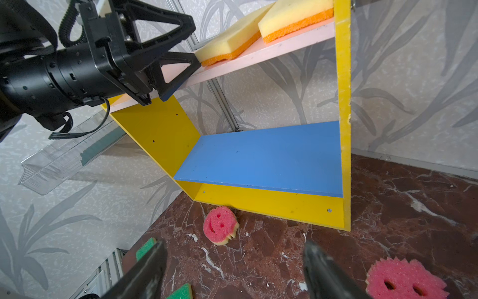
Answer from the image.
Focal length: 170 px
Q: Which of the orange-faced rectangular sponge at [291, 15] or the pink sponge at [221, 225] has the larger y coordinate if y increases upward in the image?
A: the orange-faced rectangular sponge
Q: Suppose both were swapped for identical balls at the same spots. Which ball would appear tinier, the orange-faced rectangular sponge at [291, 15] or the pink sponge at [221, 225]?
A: the pink sponge
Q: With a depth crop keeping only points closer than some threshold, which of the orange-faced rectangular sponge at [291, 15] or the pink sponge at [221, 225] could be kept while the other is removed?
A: the orange-faced rectangular sponge
